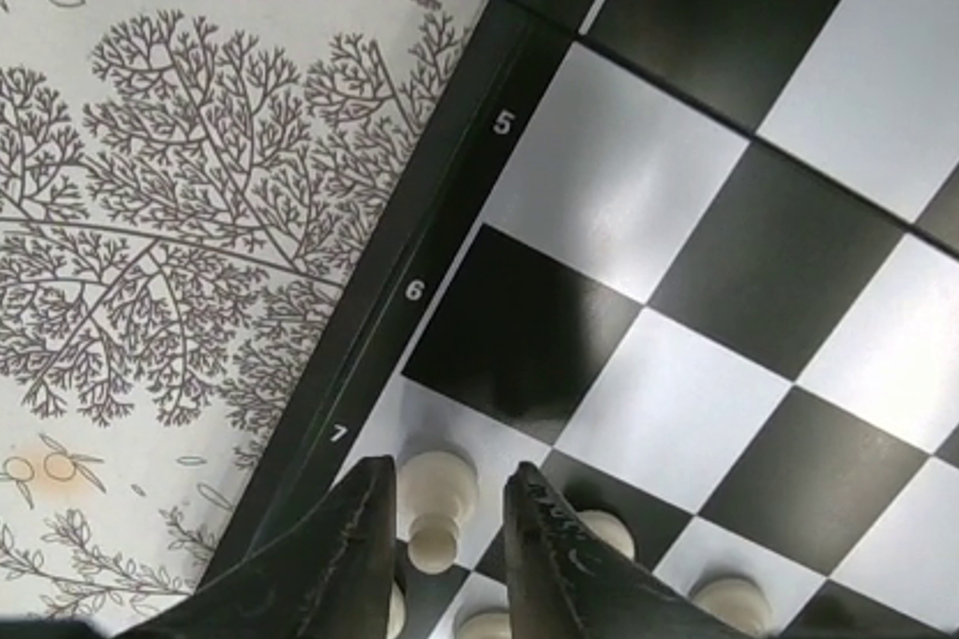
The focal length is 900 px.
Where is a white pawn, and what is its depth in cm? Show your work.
Location: (436, 480)
Edge pixels: (438, 453), (438, 573)
Apparent size = 573 - 453 = 120 px
Real size ≈ 2.2 cm
Depth = focal length * real size / apparent size = 900 * 2.2 / 120 = 16.5 cm
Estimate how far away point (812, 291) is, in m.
0.153
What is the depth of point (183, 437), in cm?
18.6
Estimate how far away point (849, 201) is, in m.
0.147
